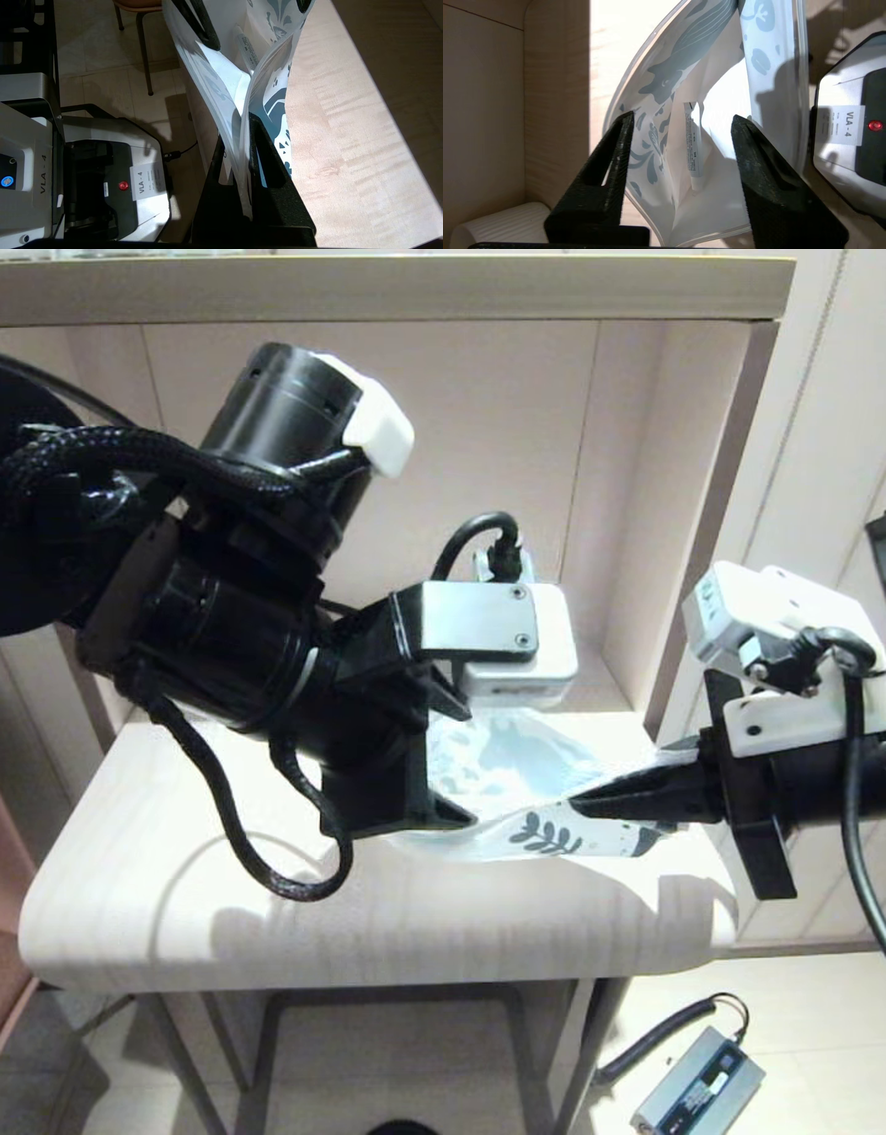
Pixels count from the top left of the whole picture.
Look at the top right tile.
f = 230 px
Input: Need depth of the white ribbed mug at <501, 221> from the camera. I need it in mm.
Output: Roughly 283 millimetres.
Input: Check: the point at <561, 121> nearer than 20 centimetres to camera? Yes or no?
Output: no
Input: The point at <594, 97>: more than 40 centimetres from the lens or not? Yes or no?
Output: no
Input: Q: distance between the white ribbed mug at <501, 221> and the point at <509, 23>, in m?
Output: ~0.285 metres
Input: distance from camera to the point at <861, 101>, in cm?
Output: About 55.1 centimetres.
